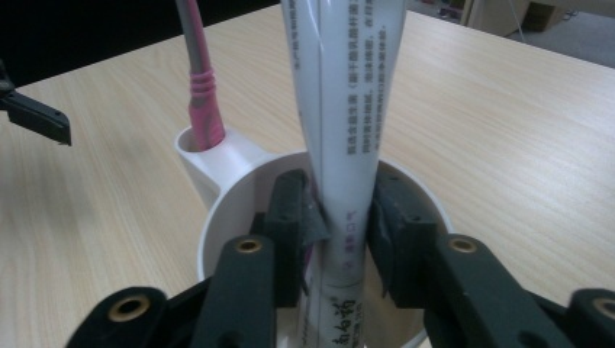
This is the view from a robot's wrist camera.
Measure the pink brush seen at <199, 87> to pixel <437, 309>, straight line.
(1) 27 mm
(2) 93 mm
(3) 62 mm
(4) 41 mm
2
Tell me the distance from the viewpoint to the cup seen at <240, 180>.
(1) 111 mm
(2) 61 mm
1
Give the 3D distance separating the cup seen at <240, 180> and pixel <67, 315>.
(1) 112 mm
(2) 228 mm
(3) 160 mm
3
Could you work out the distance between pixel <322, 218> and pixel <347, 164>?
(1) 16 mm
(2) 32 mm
1
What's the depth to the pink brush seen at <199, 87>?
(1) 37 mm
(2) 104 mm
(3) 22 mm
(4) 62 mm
2
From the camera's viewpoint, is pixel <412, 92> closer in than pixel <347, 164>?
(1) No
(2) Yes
1
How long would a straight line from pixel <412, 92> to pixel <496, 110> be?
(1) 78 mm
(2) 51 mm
1
